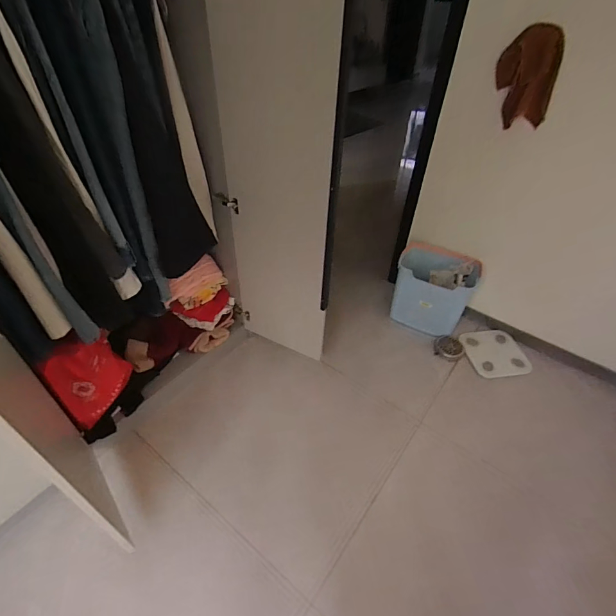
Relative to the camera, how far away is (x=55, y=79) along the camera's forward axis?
845 millimetres

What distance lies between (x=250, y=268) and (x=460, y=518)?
1.258m

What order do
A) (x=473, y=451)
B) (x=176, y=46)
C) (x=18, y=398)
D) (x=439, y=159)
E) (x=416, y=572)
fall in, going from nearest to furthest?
1. (x=18, y=398)
2. (x=176, y=46)
3. (x=416, y=572)
4. (x=473, y=451)
5. (x=439, y=159)

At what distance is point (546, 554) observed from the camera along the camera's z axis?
4.112 ft

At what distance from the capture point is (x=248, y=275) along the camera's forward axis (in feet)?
5.096

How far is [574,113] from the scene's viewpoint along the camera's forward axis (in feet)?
4.017

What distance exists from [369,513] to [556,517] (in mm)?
656

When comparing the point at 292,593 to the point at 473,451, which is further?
the point at 473,451

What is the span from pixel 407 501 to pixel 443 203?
141.0cm

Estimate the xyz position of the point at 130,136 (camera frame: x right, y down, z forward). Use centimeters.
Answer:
(-48.6, -47.0, 100.8)

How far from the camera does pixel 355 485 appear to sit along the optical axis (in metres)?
1.334

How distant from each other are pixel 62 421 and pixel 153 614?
24.58 inches

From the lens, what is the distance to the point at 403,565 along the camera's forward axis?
118.0cm

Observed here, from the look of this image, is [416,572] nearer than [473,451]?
Yes

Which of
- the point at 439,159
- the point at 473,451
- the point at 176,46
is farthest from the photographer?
the point at 439,159

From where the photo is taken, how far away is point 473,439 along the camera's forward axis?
1518 millimetres

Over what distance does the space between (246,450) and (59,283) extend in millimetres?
886

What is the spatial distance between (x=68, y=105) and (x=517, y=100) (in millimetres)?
1478

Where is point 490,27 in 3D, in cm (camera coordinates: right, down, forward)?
(66.2, -101.6, 133.5)

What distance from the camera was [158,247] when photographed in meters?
1.225

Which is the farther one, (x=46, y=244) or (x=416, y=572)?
(x=416, y=572)

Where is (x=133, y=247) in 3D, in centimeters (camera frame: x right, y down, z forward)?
(-53.8, -18.6, 113.1)

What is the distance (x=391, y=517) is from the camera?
1265 millimetres
